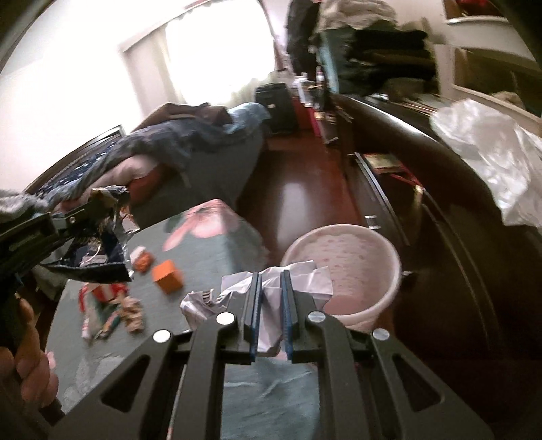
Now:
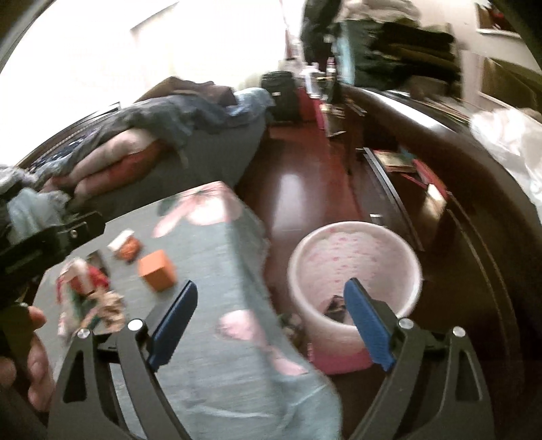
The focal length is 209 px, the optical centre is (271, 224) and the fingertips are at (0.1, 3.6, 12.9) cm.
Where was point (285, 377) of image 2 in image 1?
[274, 360]
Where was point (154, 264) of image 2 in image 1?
[164, 271]
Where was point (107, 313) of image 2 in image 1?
[126, 313]
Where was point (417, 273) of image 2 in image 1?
[396, 268]
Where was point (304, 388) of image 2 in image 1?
[291, 371]
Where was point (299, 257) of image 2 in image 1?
[289, 260]
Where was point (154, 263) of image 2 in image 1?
[165, 271]
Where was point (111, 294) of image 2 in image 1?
[129, 299]
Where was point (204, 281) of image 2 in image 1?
[207, 282]
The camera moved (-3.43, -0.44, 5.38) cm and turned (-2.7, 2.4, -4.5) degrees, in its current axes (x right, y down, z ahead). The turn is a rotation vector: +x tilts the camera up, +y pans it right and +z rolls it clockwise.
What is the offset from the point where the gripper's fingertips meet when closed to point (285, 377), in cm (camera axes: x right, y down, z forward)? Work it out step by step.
Same point in image 1: (274, 360)
Lens distortion: too large to triangulate
Depth: about 18.6 cm
Right of the camera: about 1.5 cm
Down from the camera: about 17.0 cm
Offset = (right, down, depth) - fingertips = (1.5, 17.0, 18.6) - (0.1, 3.6, 12.9) = (1.4, 13.4, 5.7) cm
Between the fingers? no
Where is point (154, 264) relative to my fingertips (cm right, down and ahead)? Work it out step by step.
Same point in image 1: (164, 271)
Lens distortion: significant, but it mostly cancels in the depth
With the camera's turn undone = (164, 271) rotated by (2.7, -2.4, 4.5) degrees = (151, 253)
Disparity in y = 253 - 264 = -11 px
Pixels from centre = 253 - 224 = 29 px
Depth = (focal length * move down - pixels from centre * move ahead) / disparity = (209 * (-0.44) - 29 * 5.38) / (-11) = (-91.96 - 156.02) / (-11) = -247.98 / (-11) = 22.5 cm
Right of the camera: about -14.5 cm
Down from the camera: about 4.9 cm
Offset = (right, down, depth) - fingertips = (-14.5, 4.9, 22.5) - (0.1, 3.6, 12.9) = (-14.6, 1.3, 9.6) cm
Between the fingers? no
